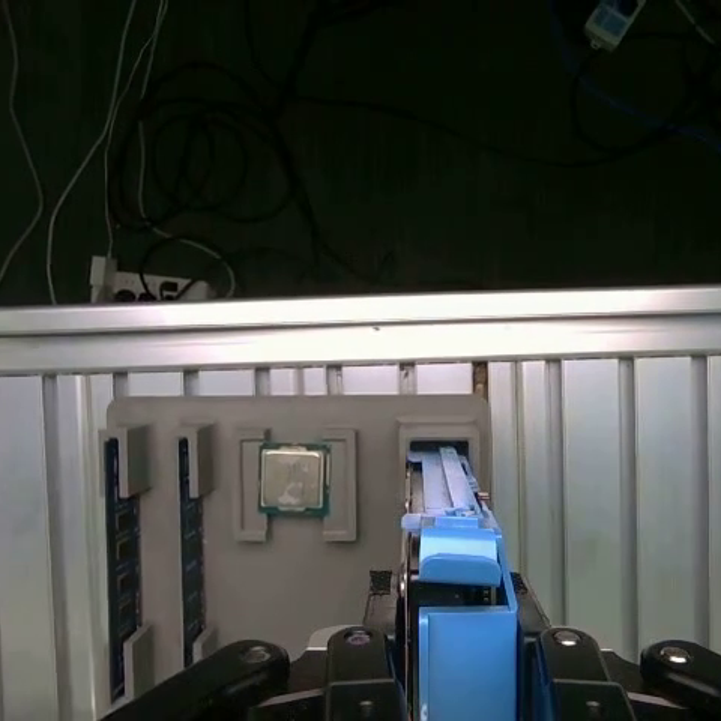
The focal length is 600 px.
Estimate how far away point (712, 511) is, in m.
0.33
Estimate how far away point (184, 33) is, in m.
1.17
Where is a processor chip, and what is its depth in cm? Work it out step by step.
Pixel: (292, 469)
Opposite edges: (292, 445), (292, 512)
Apparent size = 512 - 445 = 67 px
Physical size ≈ 3.5 cm
Distance = focal length * physical size / apparent size = 600 * 3.5 / 67 = 31.3 cm
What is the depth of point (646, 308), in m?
0.32
